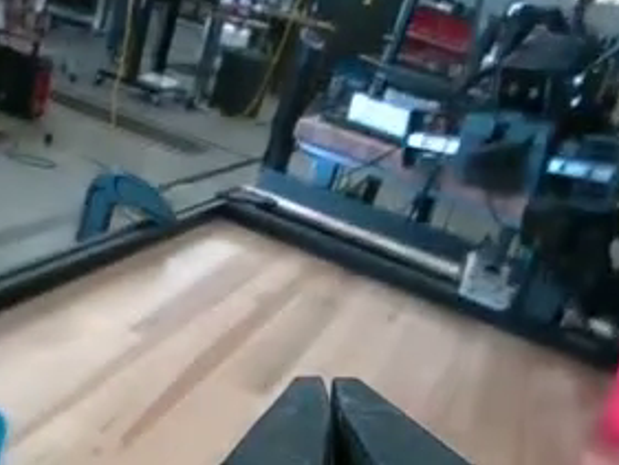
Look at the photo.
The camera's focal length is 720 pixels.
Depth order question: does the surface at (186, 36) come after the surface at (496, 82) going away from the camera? yes
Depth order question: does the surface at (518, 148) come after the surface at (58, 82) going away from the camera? no
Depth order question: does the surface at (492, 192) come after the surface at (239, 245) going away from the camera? no
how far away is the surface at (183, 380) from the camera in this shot 46.4 cm
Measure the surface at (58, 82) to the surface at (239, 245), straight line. 510.2 cm
